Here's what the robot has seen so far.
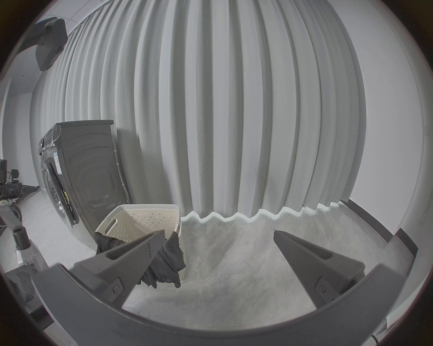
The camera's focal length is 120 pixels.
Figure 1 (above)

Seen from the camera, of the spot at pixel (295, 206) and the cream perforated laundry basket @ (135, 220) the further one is the spot at pixel (295, 206).
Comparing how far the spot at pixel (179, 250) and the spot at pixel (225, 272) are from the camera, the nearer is the spot at pixel (179, 250).
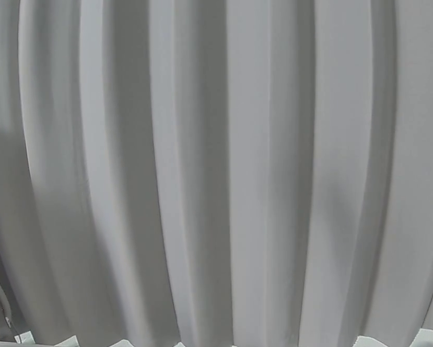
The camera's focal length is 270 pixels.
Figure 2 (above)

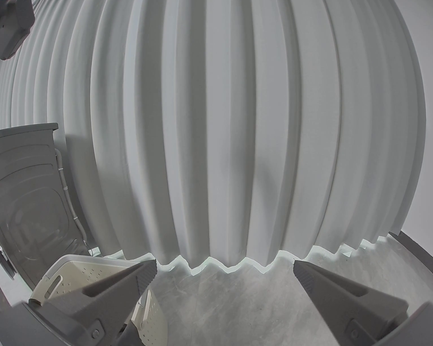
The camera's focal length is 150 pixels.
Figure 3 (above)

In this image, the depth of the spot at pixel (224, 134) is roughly 57 centimeters.
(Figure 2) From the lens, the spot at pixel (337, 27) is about 55 centimeters away.
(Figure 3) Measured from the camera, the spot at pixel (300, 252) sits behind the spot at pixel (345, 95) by 17 centimeters.
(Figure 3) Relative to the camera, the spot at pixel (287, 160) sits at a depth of 55 centimeters.
